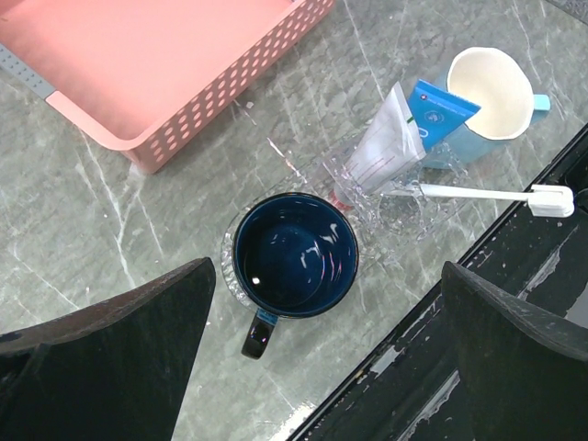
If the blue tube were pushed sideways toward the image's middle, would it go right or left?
Left
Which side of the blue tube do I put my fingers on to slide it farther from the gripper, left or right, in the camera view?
Left
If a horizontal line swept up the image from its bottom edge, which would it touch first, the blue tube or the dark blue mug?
The dark blue mug
